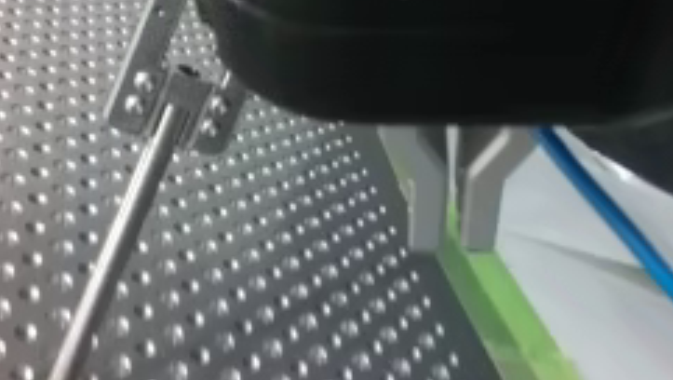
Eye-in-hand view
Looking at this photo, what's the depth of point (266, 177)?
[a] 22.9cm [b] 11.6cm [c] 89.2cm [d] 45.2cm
d
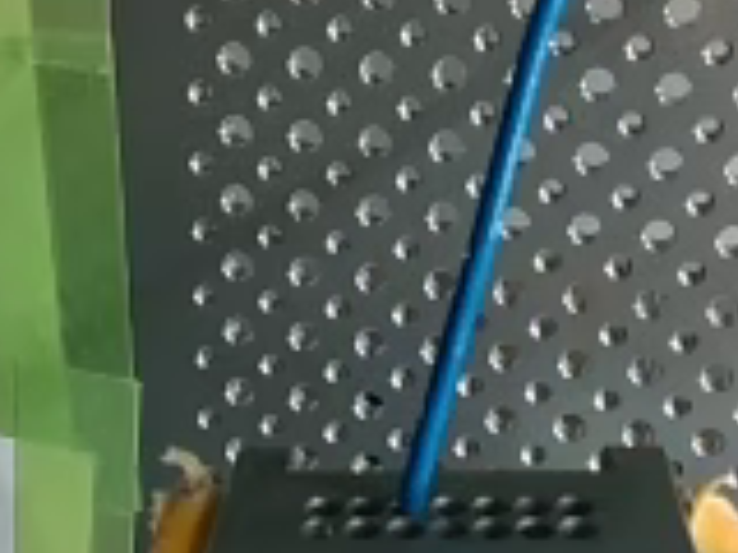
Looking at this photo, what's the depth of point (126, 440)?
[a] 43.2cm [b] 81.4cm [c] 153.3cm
a
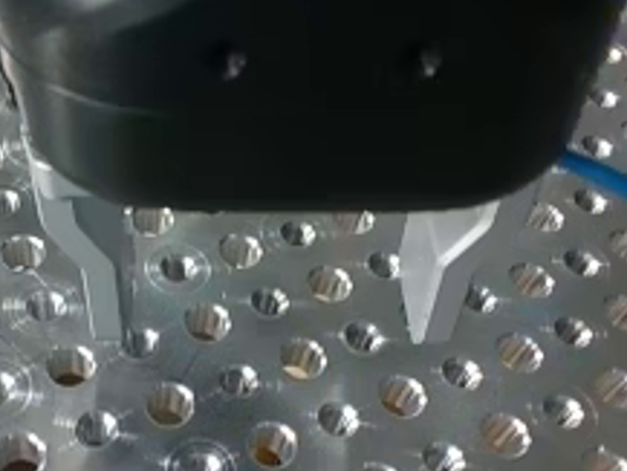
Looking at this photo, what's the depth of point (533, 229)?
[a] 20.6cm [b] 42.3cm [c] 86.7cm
a
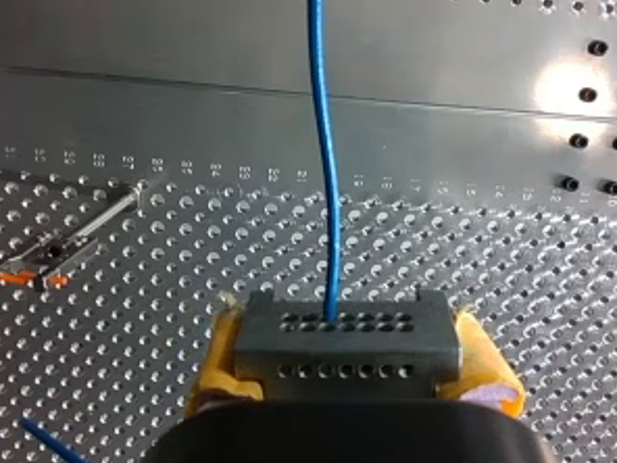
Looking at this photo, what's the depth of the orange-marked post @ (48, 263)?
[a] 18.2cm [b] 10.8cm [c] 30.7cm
c
